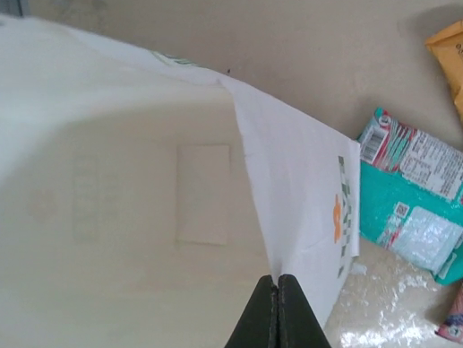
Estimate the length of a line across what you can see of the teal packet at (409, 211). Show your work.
True size: about 11.6 cm
Edges: (393, 250), (441, 142)
Apparent size = sqrt((441 - 393)^2 + (250 - 142)^2) = 118 px
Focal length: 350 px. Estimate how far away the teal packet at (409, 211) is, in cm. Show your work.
Depth = focal length * true size / apparent size = 350 * 11.6 / 118 = 34.4 cm
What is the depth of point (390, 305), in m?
0.379
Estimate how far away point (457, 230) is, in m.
0.337
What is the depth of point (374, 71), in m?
0.376
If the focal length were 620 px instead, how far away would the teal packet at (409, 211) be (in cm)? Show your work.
Depth = focal length * true size / apparent size = 620 * 11.6 / 118 = 60.9 cm
